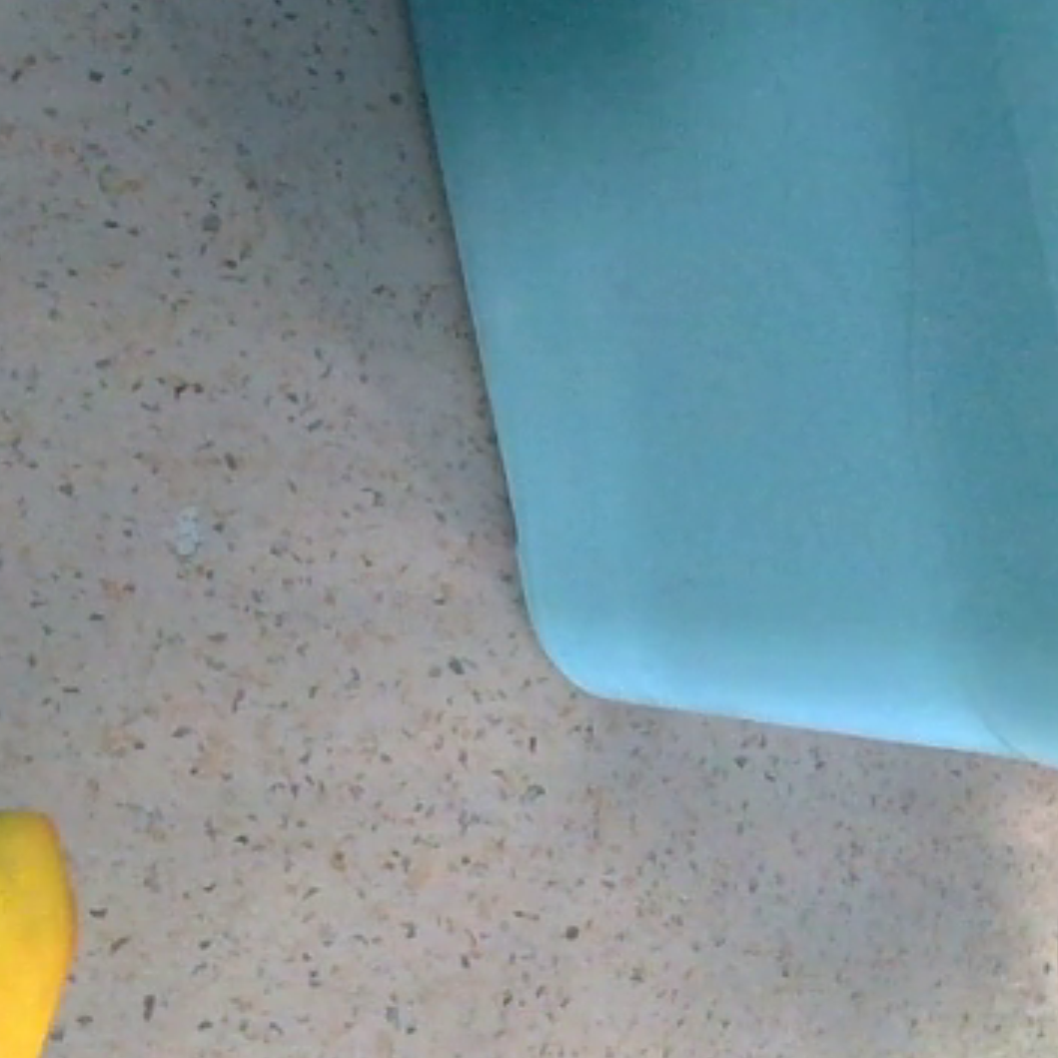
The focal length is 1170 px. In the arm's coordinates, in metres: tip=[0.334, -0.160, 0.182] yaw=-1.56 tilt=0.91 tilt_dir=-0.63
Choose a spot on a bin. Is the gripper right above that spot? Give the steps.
Bin: pixel (978, 145)
Going straight down, the gripper lands at: (52, 776)
Error right in the image ≈ 0.074 m
Error up in the image ≈ 0.089 m
Image right, in the arm's axes = (cos(yaw), sin(yaw)) = (cos(-1.56), sin(-1.56)) = (0.011, -1.000)
Image up, in the arm's axes = (-sin(yaw), cos(yaw)) = (1.000, 0.011)
Move = error right * image right + error up * image up = 0.074 * (0.011, -1.000) + 0.089 * (1.000, 0.011) = (0.090, -0.073) m
Goal = tip + move = (0.334, -0.160) + (0.090, -0.073) = (0.424, -0.233) m
Length of the move = sqrt(0.090^2 + (-0.073)^2) = 0.116 m
Lined up (within 0.02 m)? 0.116 >= 0.02, so no
